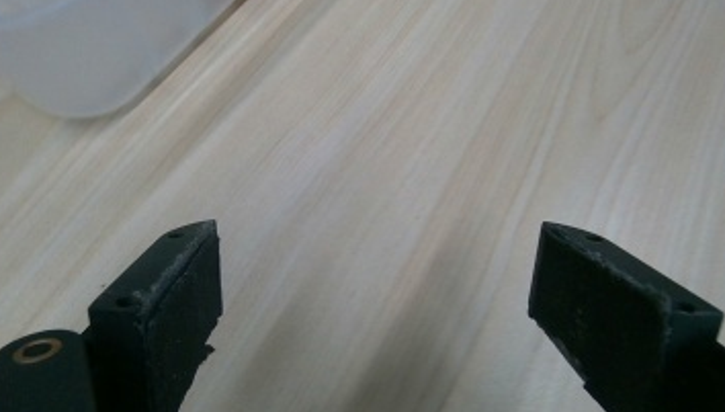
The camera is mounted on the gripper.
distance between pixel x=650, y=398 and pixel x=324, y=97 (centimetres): 13
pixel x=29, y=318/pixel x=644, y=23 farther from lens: pixel x=644, y=23
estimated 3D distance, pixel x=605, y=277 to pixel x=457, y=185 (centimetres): 8
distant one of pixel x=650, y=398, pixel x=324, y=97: pixel x=324, y=97
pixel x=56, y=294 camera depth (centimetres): 13
